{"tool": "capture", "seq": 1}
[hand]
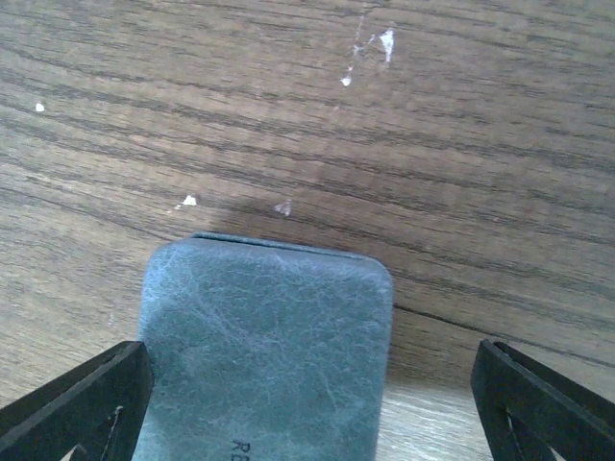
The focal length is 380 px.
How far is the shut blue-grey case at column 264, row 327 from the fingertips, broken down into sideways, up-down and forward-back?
Left 1.2 cm, up 0.9 cm, forward 0.5 cm.
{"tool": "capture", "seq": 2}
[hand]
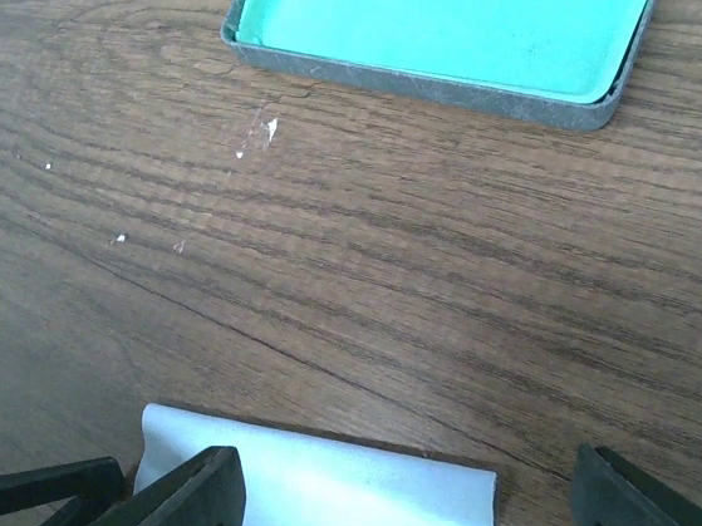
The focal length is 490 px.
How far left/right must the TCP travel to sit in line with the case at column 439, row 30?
Right 1.2 cm.
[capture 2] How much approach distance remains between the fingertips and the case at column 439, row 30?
About 14.6 cm.
